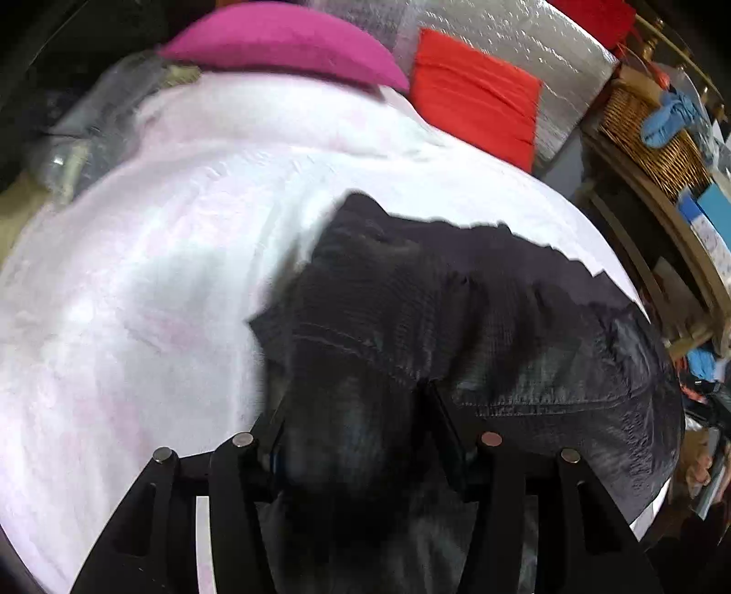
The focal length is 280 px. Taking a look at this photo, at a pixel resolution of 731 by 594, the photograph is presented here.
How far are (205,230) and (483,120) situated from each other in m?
0.685

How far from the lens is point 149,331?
0.486 ft

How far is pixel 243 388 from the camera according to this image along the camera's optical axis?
5.73 inches

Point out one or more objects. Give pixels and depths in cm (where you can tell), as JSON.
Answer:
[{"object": "red cushion", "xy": [475, 96], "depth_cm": 51.7}, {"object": "magenta pillow", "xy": [291, 41]}, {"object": "blue box", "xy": [713, 214]}]

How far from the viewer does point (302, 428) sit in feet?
0.294

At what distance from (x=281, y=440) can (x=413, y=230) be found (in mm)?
191

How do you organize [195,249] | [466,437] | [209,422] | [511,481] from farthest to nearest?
[195,249], [209,422], [466,437], [511,481]

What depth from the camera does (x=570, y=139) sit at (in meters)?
0.671

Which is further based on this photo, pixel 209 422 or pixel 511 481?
pixel 209 422

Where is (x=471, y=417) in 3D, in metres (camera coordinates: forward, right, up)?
(0.084, 0.036, -0.035)

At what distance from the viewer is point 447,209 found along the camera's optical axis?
0.320 meters

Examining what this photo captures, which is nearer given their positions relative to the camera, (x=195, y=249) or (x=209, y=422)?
(x=209, y=422)

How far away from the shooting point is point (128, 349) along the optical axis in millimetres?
137

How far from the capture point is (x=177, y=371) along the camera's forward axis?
0.464 ft

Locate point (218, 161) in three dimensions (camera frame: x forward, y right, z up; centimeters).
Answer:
(26.6, -17.5, 18.3)

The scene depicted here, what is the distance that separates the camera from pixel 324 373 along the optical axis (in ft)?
0.339

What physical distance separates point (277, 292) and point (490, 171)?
477 mm

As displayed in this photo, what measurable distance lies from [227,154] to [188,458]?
34.8cm
